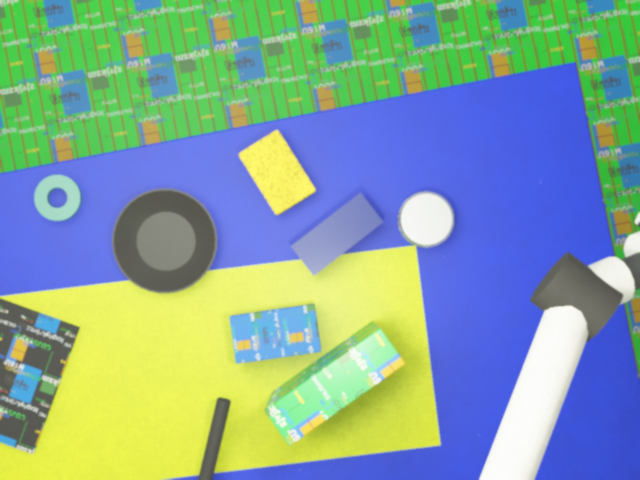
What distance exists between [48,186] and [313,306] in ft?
1.477

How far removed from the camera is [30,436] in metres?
2.089

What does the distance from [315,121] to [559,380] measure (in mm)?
631

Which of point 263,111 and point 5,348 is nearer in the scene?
point 5,348

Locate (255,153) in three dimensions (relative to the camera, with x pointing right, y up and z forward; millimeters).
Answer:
(-98, 132, 2076)

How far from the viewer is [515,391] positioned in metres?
1.706

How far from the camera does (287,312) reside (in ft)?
6.661

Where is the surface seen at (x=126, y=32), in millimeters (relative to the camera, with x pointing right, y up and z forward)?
(-423, 453, 2973)

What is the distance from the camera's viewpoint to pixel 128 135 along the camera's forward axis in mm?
2968

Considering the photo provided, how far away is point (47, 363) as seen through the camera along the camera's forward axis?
82.34 inches

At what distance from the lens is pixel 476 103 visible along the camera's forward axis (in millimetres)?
2113

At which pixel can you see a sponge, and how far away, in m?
(277, 172), 2.076 m

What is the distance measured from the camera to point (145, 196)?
208.7 cm

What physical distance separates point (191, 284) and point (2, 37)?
3.745ft

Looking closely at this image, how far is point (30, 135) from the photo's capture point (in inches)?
116.84

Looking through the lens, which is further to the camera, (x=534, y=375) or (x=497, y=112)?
(x=497, y=112)

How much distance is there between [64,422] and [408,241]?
1.967ft

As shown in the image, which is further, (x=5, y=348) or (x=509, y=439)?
(x=5, y=348)
